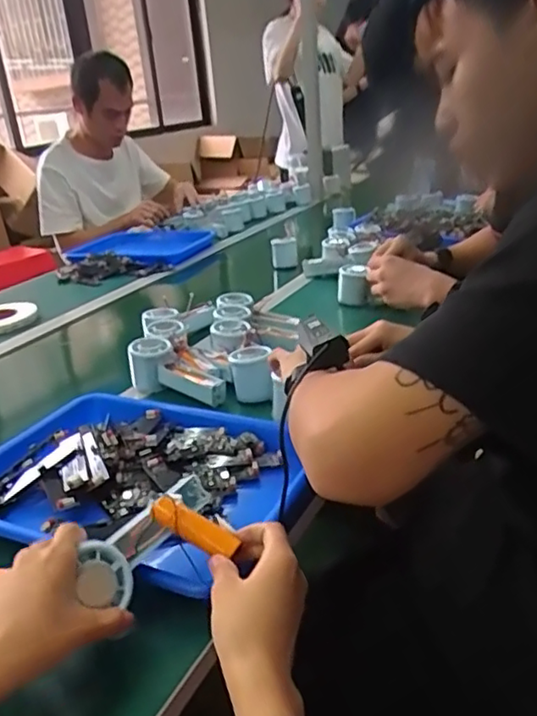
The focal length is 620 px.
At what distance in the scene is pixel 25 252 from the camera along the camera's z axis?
8.784 feet

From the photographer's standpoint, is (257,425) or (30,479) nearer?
(30,479)

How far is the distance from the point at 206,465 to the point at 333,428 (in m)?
0.276

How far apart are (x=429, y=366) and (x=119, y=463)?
351 mm

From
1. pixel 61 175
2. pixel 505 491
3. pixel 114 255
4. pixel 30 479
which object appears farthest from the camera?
pixel 61 175

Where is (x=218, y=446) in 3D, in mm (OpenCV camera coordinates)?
(-51, 92, 641)

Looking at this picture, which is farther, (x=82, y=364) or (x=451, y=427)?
(x=82, y=364)

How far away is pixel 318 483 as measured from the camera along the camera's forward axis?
0.367 m

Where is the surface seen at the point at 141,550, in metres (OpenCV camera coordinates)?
(-0.095, 0.144, 0.457)

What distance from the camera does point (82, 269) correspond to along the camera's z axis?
1450mm

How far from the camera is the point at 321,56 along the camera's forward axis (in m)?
2.669

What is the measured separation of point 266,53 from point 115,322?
1428 mm

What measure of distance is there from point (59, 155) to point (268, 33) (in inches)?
48.75

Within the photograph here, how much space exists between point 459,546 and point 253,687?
279mm

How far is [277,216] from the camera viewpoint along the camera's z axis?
1.964 meters

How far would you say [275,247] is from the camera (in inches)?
54.29

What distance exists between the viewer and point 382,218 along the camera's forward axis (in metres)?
1.515

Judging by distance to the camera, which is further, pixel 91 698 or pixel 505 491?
pixel 505 491

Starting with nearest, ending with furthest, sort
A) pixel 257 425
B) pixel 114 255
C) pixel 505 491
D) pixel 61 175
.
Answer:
pixel 505 491 < pixel 257 425 < pixel 114 255 < pixel 61 175

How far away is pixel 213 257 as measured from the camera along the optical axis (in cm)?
160.9

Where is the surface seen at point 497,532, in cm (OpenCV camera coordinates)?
(19.5, 14.9, 52.8)

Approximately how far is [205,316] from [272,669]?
728 mm

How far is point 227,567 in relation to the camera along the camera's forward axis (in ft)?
1.384
